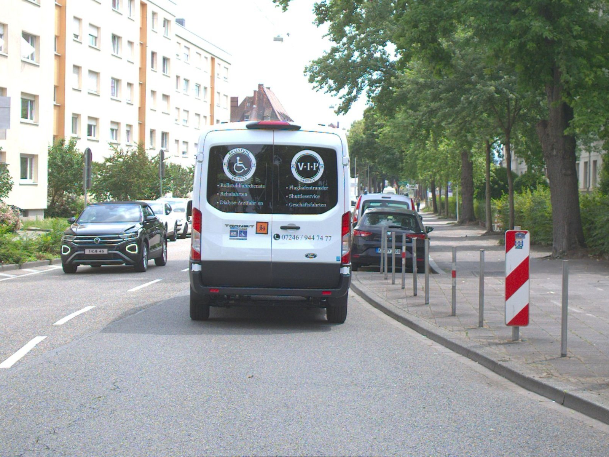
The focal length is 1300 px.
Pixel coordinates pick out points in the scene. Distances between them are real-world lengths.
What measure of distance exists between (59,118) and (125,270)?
35.2 m

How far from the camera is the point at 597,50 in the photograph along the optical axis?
30.8 m

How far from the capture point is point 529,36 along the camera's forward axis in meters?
33.2

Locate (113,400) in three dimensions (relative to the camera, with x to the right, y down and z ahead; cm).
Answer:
(-146, 130, 993)

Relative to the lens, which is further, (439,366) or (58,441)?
(439,366)

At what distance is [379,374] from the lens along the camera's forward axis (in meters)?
11.8

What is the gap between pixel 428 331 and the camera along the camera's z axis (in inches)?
621

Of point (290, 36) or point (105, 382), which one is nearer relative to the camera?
point (105, 382)

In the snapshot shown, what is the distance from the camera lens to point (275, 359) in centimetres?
1270

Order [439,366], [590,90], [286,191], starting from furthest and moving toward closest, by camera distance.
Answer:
[590,90], [286,191], [439,366]

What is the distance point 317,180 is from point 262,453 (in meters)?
7.57

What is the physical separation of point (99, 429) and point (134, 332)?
6279 millimetres

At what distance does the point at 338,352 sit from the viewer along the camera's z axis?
528 inches

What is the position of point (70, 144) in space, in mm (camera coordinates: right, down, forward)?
(-12091, -4314, 67259)

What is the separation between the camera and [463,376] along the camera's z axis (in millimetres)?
11864

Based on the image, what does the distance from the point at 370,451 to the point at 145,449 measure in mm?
1395

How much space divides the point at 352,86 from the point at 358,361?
63622 mm

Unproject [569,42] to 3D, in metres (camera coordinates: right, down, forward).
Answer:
(6.24, -4.33, 30.74)

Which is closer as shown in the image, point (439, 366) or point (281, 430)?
point (281, 430)

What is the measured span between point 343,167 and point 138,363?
13.7ft

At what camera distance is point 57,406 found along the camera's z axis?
952cm

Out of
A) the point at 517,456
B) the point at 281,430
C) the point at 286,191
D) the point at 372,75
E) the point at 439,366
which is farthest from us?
the point at 372,75

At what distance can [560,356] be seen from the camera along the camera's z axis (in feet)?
41.2
